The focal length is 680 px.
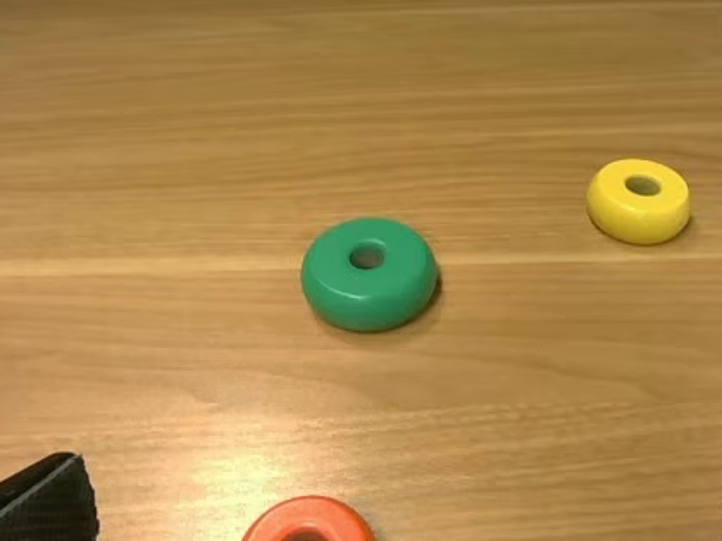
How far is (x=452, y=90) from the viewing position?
426 mm

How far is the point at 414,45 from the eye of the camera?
1.556 ft

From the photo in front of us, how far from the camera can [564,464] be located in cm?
23.1

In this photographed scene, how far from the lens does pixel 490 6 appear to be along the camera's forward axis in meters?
0.52

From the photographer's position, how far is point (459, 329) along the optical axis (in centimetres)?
28.0

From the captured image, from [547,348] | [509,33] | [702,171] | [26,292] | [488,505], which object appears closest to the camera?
[488,505]

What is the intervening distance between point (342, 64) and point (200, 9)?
0.514 ft

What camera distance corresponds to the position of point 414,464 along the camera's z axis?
9.28 inches

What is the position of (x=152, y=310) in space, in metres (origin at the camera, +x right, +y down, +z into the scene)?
(-0.090, 0.017, 0.299)

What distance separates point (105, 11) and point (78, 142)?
0.20 m

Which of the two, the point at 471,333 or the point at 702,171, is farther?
the point at 702,171

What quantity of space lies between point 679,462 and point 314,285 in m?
0.15

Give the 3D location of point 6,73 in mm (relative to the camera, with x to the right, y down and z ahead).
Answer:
(-245, -137, 478)

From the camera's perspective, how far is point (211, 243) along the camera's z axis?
0.33 m

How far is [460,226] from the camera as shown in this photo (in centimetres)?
32.8

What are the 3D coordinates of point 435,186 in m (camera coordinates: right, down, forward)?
(0.039, -0.044, 0.353)

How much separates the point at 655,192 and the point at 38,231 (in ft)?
0.99

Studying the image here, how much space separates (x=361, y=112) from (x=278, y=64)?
0.09 meters

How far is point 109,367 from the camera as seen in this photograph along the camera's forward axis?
10.92 inches

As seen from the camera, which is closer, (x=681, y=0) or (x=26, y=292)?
(x=26, y=292)

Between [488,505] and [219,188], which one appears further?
[219,188]

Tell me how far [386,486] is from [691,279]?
167mm

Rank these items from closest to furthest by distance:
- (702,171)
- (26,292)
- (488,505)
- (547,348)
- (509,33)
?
1. (488,505)
2. (547,348)
3. (26,292)
4. (702,171)
5. (509,33)
